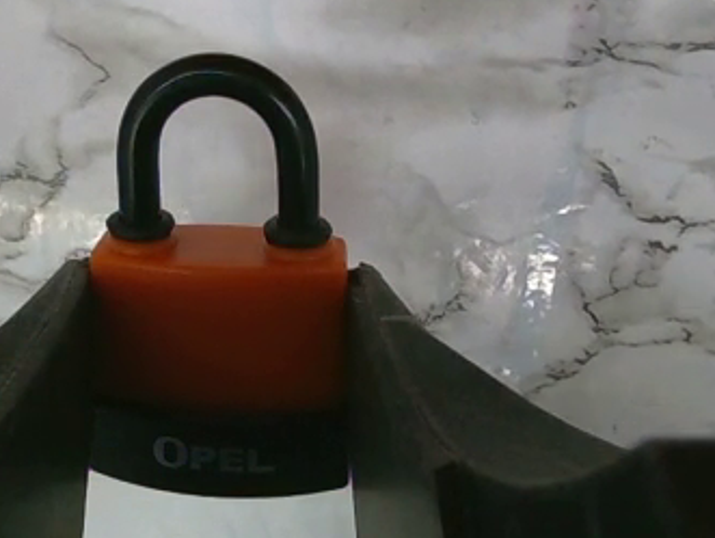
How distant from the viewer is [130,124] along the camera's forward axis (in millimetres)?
125

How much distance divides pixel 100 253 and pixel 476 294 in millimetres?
107

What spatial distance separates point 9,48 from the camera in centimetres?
19.1

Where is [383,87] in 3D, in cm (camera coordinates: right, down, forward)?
(0.6, -4.2, 19.6)

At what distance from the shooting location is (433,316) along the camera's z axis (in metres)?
0.215

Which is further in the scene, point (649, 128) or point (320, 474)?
point (649, 128)

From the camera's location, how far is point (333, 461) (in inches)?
5.51

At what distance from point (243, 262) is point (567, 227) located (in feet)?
0.333

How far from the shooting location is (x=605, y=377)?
0.220m

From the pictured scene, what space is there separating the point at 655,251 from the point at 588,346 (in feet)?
0.093

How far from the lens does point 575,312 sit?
214mm

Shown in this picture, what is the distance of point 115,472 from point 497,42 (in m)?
0.123

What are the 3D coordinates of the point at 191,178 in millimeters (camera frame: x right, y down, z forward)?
(-41, -22, 202)

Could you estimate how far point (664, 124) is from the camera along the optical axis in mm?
199

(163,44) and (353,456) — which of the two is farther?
(163,44)

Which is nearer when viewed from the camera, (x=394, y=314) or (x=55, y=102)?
(x=394, y=314)

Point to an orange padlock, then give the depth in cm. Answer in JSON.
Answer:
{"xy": [221, 323], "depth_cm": 13.2}

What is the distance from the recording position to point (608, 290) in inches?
8.37
